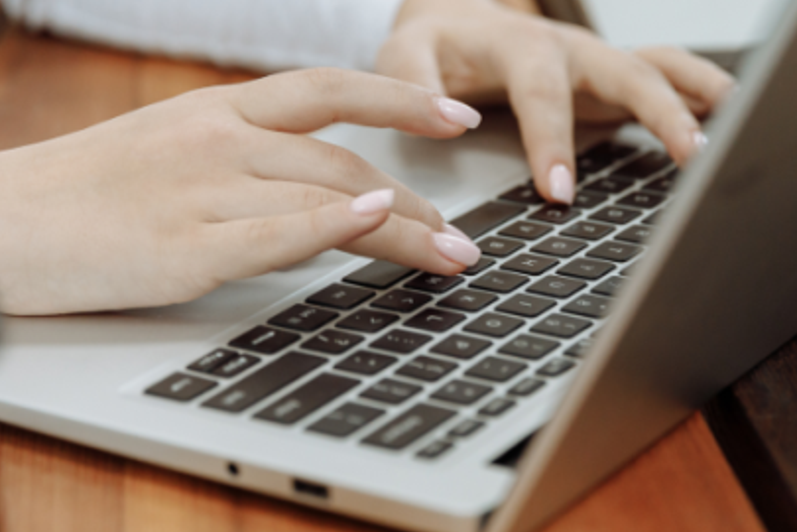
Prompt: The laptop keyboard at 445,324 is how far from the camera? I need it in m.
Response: 0.530

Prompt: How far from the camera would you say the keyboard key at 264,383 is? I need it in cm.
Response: 49.8

